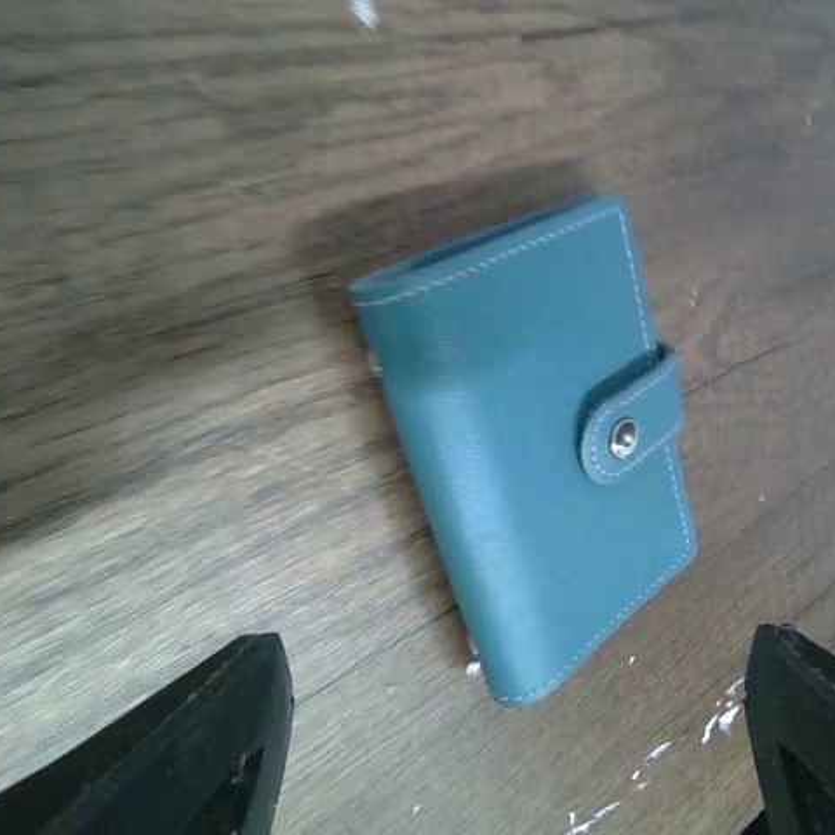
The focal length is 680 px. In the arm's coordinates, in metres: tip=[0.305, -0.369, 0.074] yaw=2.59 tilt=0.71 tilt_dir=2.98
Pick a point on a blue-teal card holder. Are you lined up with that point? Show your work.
Blue-teal card holder: at (533, 390)
Where the gripper would land if it went straight down: (328, 544)
Gap right in the image ≈ 0.039 m
Gap up in the image ≈ 0.031 m
Image right, in the arm's axes = (cos(yaw), sin(yaw)) = (cos(2.59), sin(2.59)) = (-0.852, 0.524)
Image up, in the arm's axes = (-sin(yaw), cos(yaw)) = (-0.524, -0.852)
Move = gap right · image right + gap up · image up = 0.039 · (-0.852, 0.524) + 0.031 · (-0.524, -0.852) = (-0.049, -0.006) m
Goal = tip + move = (0.305, -0.369) + (-0.049, -0.006) = (0.256, -0.375) m
Length of the move = √((-0.049)² + (-0.006)²) = 0.049 m
Lined up (within 0.02 m)? 0.049 ≥ 0.02, so no
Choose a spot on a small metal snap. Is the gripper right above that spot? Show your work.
Small metal snap: at (625, 434)
Where the gripper would land if it went straight down: (328, 544)
Gap right in the image ≈ 0.066 m
Gap up in the image ≈ 0.019 m
Image right, in the arm's axes = (cos(yaw), sin(yaw)) = (cos(2.59), sin(2.59)) = (-0.852, 0.524)
Image up, in the arm's axes = (-sin(yaw), cos(yaw)) = (-0.524, -0.852)
Move = gap right · image right + gap up · image up = 0.066 · (-0.852, 0.524) + 0.019 · (-0.524, -0.852) = (-0.066, 0.018) m
Goal = tip + move = (0.305, -0.369) + (-0.066, 0.018) = (0.239, -0.351) m
Length of the move = √((-0.066)² + 0.018²) = 0.068 m
Lined up (within 0.02 m)? 0.068 ≥ 0.02, so no
